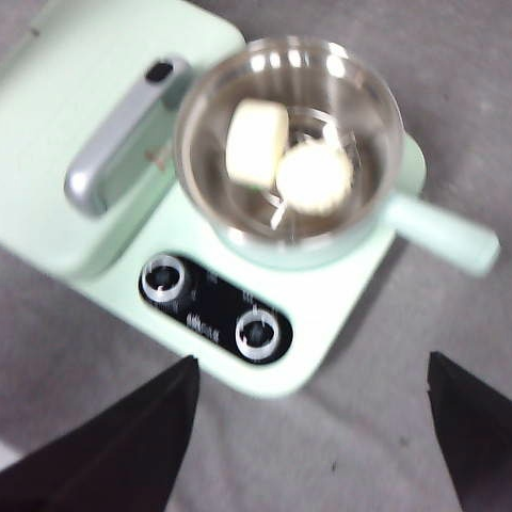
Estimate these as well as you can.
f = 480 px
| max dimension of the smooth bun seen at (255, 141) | 0.061 m |
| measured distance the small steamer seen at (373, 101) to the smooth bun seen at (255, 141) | 0.085 m |
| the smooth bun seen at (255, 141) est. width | 0.041 m |
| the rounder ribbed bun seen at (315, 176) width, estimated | 0.054 m |
